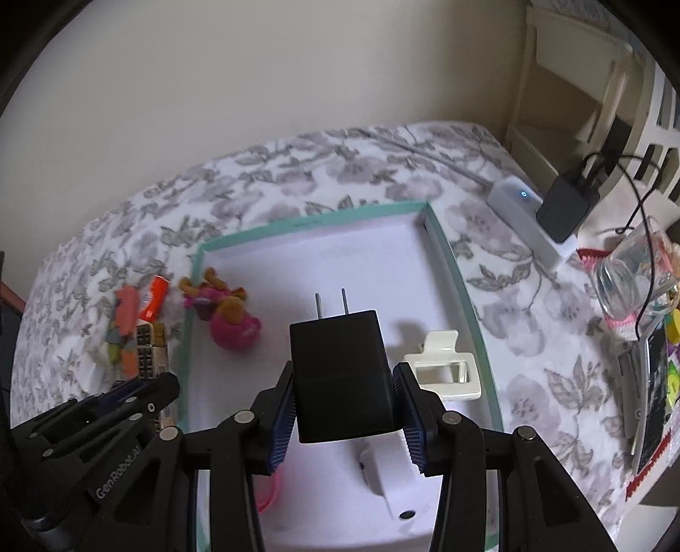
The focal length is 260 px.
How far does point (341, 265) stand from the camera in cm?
23.4

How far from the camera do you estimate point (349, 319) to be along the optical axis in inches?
4.29

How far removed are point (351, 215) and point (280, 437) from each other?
20.2 cm

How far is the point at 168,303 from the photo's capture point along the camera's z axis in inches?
9.51

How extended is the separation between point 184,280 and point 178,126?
1.127 feet

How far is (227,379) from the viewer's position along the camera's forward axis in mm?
196

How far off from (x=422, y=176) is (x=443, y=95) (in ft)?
0.733

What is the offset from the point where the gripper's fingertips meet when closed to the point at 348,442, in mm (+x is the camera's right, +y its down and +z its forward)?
(2, 66, 37)

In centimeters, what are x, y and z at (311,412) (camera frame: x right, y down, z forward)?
(-1.3, 4.4, 9.4)

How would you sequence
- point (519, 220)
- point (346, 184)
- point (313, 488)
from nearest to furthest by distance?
point (313, 488)
point (519, 220)
point (346, 184)

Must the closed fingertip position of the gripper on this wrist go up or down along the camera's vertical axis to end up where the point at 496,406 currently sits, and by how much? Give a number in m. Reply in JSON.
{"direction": "down", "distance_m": 0.035}

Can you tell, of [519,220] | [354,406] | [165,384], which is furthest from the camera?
[519,220]

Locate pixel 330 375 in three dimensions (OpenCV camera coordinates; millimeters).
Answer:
(-5, 30, 100)

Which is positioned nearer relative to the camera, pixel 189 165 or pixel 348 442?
pixel 348 442

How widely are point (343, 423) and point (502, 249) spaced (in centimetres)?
23.3

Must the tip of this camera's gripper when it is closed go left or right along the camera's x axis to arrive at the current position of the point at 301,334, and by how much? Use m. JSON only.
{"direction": "left", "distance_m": 0.019}

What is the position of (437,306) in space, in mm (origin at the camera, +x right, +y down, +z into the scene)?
(77, 6, 207)

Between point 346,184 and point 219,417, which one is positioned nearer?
point 219,417

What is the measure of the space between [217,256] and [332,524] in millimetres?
266

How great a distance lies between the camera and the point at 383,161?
0.304m

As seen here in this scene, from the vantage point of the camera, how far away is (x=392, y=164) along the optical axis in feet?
0.981

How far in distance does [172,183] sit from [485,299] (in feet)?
1.634

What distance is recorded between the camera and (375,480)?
140 millimetres

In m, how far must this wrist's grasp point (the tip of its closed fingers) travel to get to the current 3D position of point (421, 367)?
0.078

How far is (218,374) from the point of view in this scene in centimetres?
19.9

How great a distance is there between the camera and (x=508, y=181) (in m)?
0.235

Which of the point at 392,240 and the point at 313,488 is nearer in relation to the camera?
the point at 313,488
